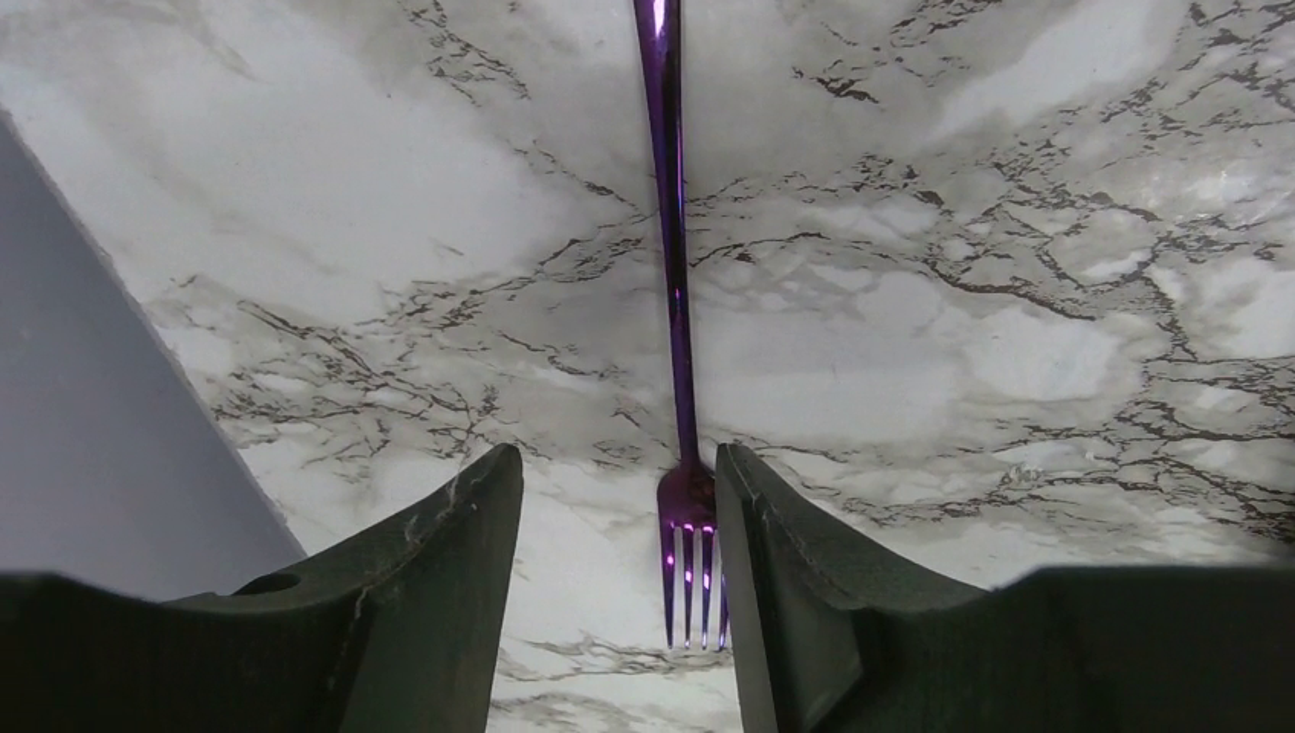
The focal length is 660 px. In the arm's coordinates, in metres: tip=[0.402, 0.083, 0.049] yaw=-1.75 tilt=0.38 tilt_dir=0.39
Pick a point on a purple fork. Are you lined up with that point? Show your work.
Purple fork: at (686, 489)
Spot straight below the gripper: (650, 383)
Offset right in the image ~ 0.011 m
Offset up in the image ~ -0.035 m
Image right, in the arm's axes = (cos(yaw), sin(yaw)) = (cos(-1.75), sin(-1.75)) = (-0.178, -0.984)
Image up, in the arm's axes = (-sin(yaw), cos(yaw)) = (0.984, -0.178)
Move = offset right * image right + offset up * image up = 0.011 * (-0.178, -0.984) + (-0.035) * (0.984, -0.178) = (-0.036, -0.005) m
New position = tip + move = (0.402, 0.083) + (-0.036, -0.005) = (0.366, 0.078) m
Length of the move = sqrt((-0.036)**2 + (-0.005)**2) = 0.036 m
Lined up (within 0.02 m)? 0.036 >= 0.02, so no
